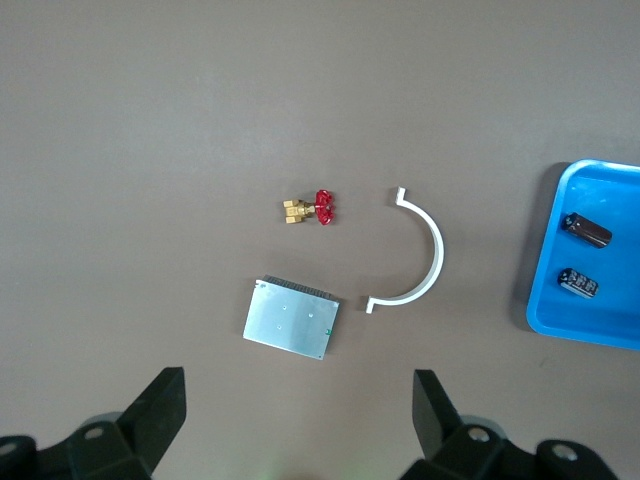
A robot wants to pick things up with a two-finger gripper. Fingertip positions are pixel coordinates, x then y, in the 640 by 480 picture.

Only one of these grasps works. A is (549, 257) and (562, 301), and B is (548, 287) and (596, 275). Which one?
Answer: B

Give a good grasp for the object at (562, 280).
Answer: [[563, 294], [582, 267]]

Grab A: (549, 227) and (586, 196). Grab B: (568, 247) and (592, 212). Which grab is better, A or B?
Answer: B

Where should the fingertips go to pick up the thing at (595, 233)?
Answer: [[570, 243], [589, 215]]

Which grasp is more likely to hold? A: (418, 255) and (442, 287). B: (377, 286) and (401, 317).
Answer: A

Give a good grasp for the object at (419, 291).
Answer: [[424, 260], [444, 265]]

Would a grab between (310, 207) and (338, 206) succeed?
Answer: Yes

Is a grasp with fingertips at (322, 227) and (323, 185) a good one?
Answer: Yes

